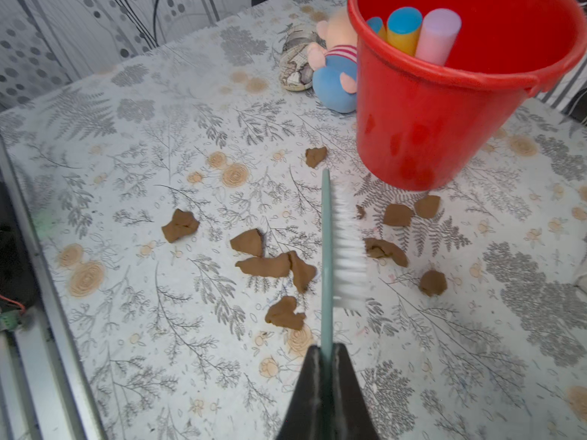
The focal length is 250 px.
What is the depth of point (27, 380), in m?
0.249
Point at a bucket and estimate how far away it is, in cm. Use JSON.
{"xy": [431, 110], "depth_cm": 22.3}
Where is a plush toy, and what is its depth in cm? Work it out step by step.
Location: (333, 63)
Endpoints: (331, 109), (332, 16)
Size in the image = √((332 − 331)² + (109 − 16)²) = 93 px
True size ≈ 13.7 cm
Distance from the camera = focal length × true size / size in the image = 250 × 13.7 / 93 = 36.8 cm
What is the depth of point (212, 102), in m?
0.429
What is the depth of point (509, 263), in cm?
30.8
